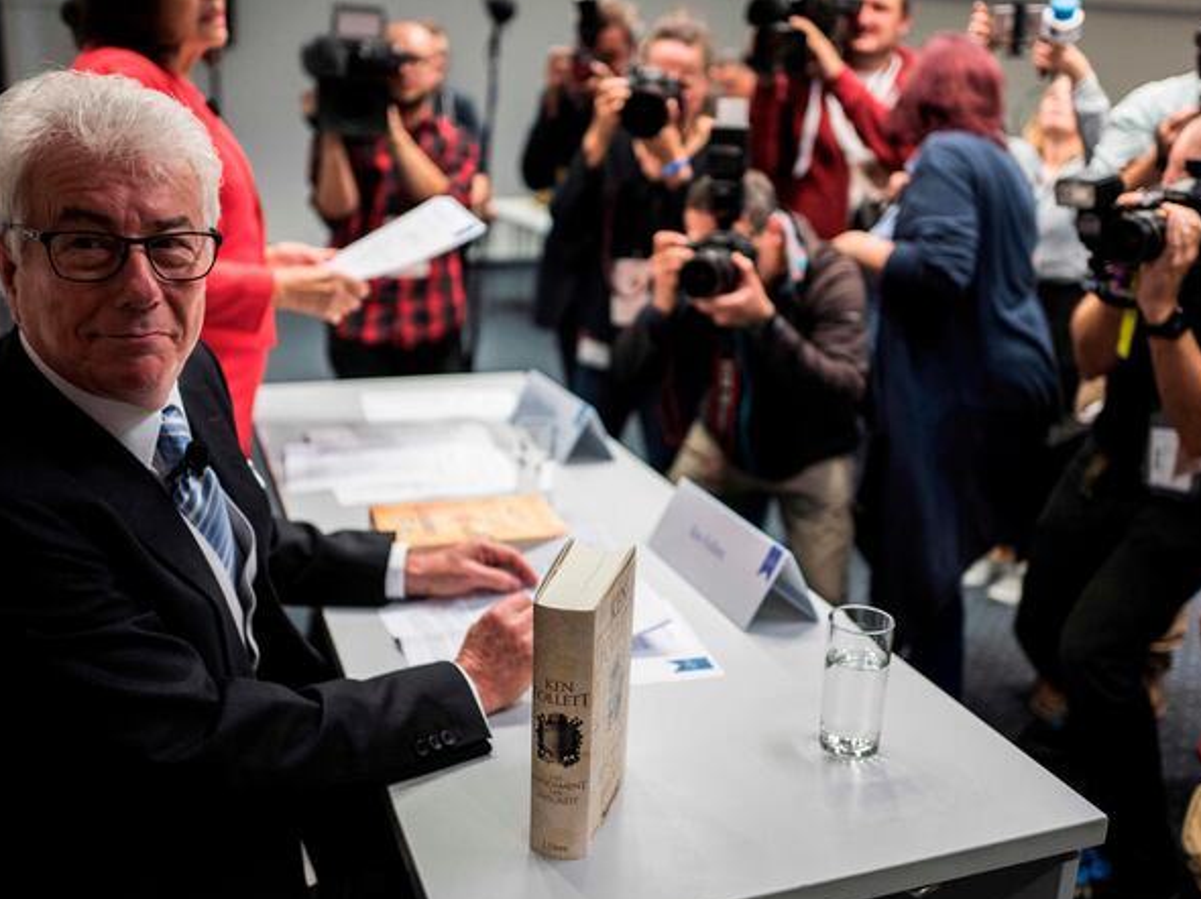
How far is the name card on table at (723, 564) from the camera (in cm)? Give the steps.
Opposite edges: (670, 497), (815, 623)
Actual span ≈ 25.3 cm
Span in pixels = √((815 − 670)² + (623 − 497)²) = 192 px
Focal length ≈ 1130 px
Depth = focal length × actual span ÷ span in pixels = 1130 × 25.3 ÷ 192 = 148.9 cm
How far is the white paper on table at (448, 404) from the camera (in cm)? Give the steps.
Opposite edges: (361, 405), (515, 404)
Actual span ≈ 32.8 cm
Span in pixels = √((515 − 361)² + (405 − 404)²) = 154 px
Depth = focal length × actual span ÷ span in pixels = 1130 × 32.8 ÷ 154 = 240.7 cm
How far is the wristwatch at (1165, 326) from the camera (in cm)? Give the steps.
Opposite edges: (1142, 329), (1189, 320)
Actual span ≈ 6.9 cm
Span in pixels = √((1189 − 1142)² + (329 − 320)²) = 48 px
Depth = focal length × actual span ÷ span in pixels = 1130 × 6.9 ÷ 48 = 162.4 cm
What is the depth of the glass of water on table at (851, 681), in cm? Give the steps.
Opposite edges: (865, 604), (848, 759)
Actual span ≈ 16.3 cm
Span in pixels = √((865 − 848)² + (759 − 604)²) = 156 px
Depth = focal length × actual span ÷ span in pixels = 1130 × 16.3 ÷ 156 = 118.1 cm
